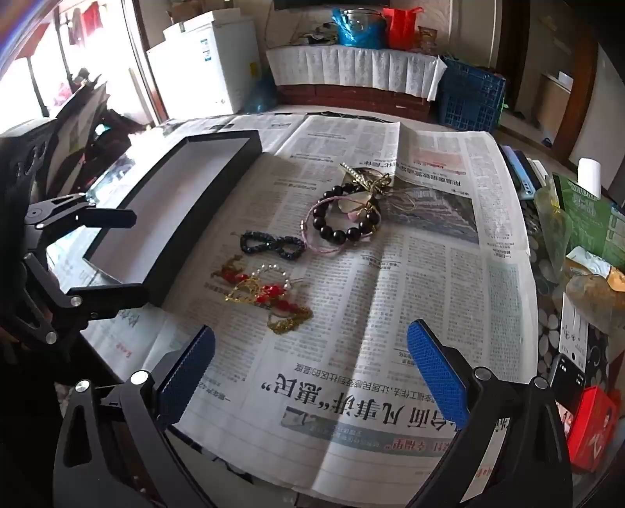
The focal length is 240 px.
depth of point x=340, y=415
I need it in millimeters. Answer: 152 millimeters
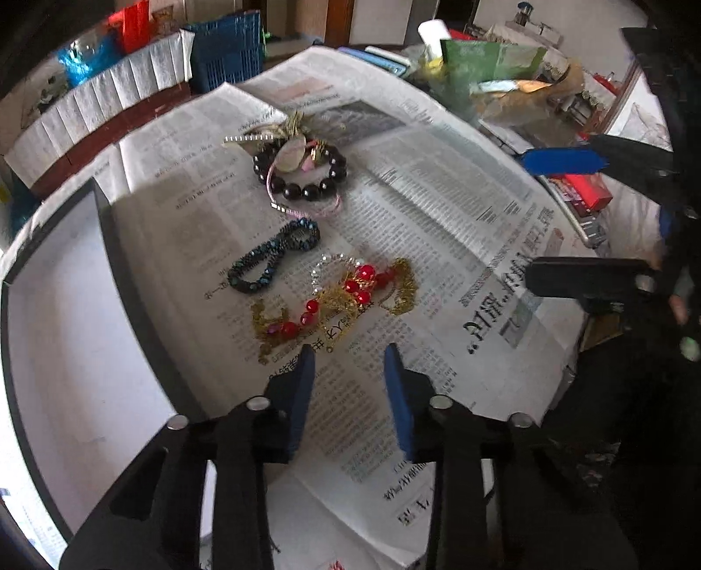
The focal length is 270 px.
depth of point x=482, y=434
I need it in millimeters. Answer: 63 millimeters
